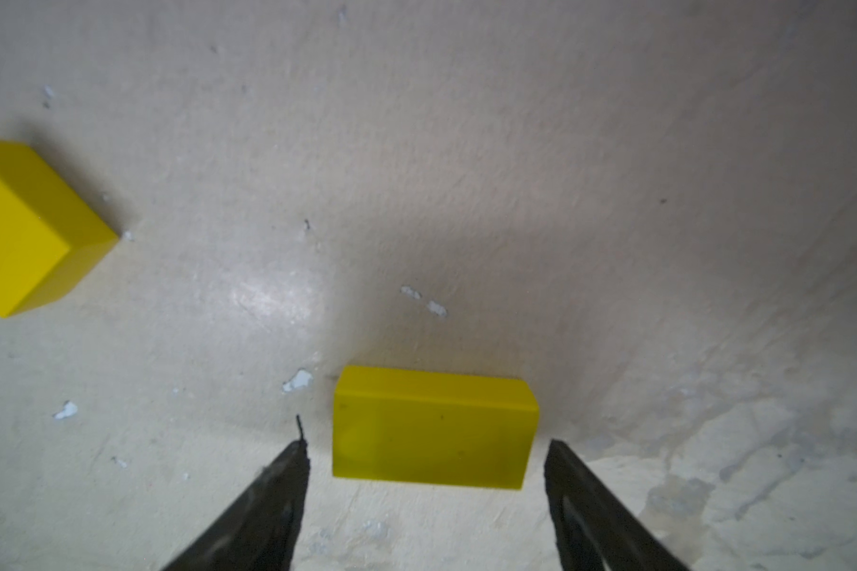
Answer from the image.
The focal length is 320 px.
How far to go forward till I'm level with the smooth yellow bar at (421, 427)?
0.5 centimetres

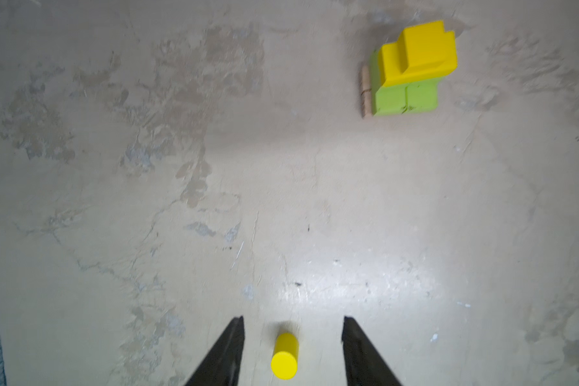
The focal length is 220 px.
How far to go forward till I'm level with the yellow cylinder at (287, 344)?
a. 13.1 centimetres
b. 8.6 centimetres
b. 8.6 centimetres

